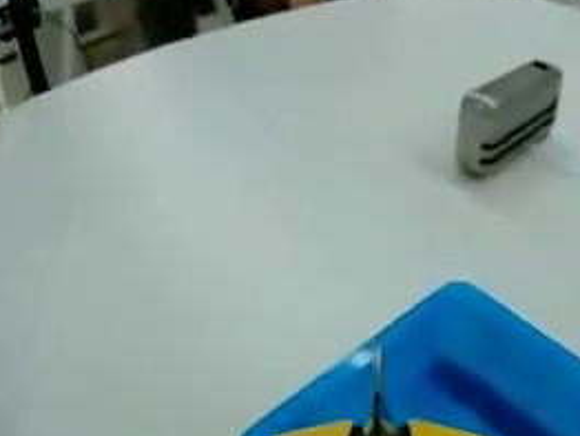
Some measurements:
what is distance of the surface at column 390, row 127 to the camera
Roughly 16.1 inches
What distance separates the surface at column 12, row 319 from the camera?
Roughly 10.8 inches
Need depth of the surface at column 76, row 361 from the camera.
Roughly 9.7 inches
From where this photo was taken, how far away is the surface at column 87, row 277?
Roughly 11.8 inches
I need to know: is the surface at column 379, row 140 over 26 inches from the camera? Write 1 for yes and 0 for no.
0
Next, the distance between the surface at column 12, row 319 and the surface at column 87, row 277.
Roughly 2.5 inches
